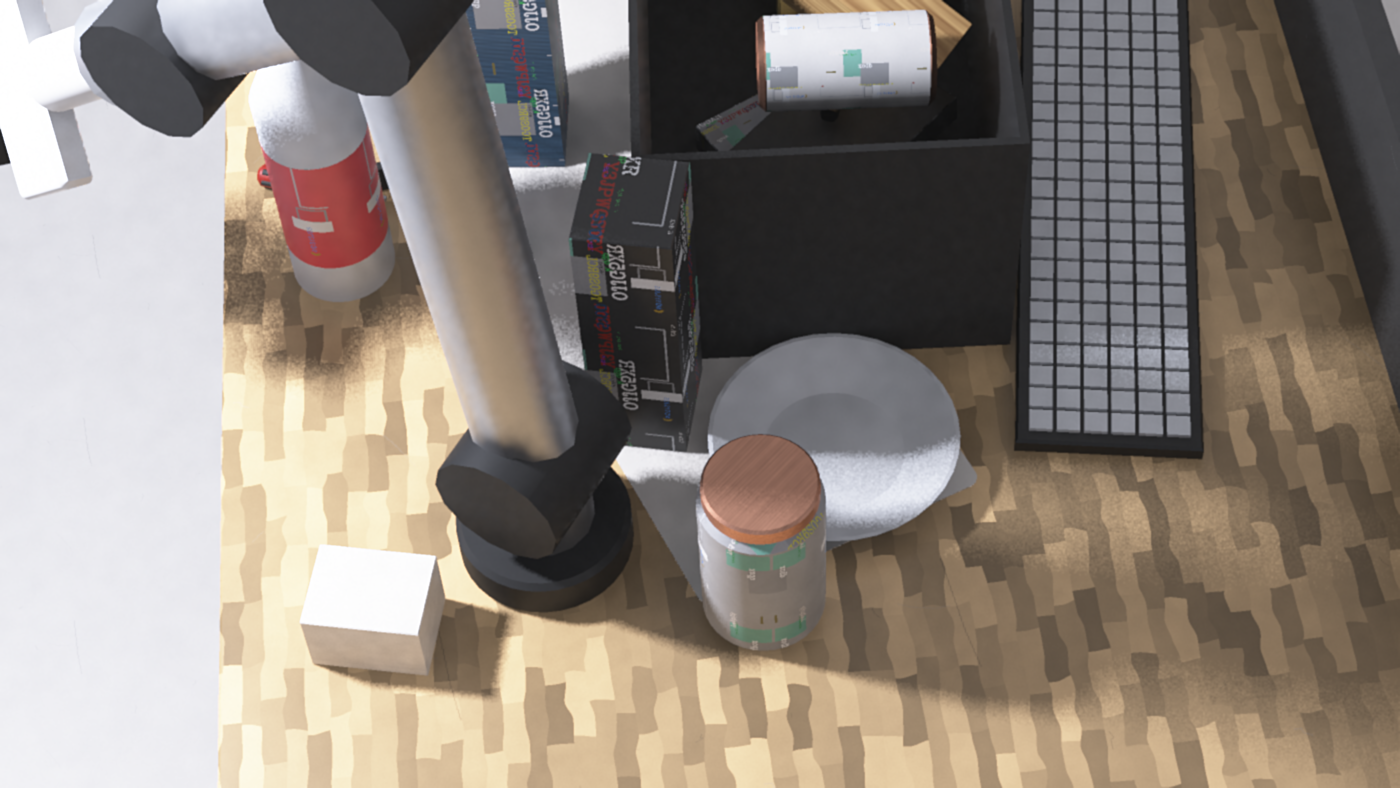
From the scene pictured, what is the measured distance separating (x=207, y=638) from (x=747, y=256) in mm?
1083

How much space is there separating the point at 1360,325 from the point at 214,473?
4.420 ft

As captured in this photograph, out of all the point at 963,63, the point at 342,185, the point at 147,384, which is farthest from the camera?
the point at 147,384

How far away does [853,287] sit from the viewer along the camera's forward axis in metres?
1.838

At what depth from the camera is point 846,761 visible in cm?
171.1

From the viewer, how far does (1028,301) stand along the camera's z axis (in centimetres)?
190.4

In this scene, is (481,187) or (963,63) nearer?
(481,187)

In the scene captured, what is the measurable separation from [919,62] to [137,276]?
1.400 meters

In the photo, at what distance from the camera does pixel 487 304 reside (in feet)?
5.124

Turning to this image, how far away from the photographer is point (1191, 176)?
77.41 inches

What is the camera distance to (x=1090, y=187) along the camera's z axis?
196.0 centimetres

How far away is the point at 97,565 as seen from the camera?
8.994 ft

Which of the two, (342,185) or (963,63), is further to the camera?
(963,63)

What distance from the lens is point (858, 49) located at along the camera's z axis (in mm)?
1803

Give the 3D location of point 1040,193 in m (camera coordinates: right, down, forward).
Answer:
(0.252, -0.149, 1.958)

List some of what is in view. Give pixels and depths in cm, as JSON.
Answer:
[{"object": "keyboard", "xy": [1108, 233], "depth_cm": 193.8}, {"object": "plate", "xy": [849, 425], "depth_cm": 185.8}]

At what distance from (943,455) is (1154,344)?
0.180 meters

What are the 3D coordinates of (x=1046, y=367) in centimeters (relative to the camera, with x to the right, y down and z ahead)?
(24.5, -1.9, 186.6)
